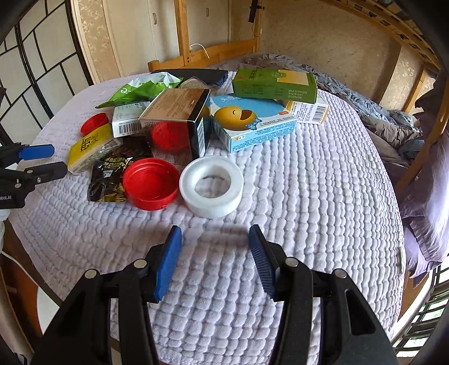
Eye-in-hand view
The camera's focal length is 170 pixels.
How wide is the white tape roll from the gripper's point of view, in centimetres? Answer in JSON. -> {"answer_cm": 4.8}
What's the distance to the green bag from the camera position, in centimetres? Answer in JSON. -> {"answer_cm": 17.2}
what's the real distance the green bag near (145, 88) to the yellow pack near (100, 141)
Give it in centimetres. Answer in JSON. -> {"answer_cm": 8.3}
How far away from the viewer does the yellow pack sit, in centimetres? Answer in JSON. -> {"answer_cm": 15.5}
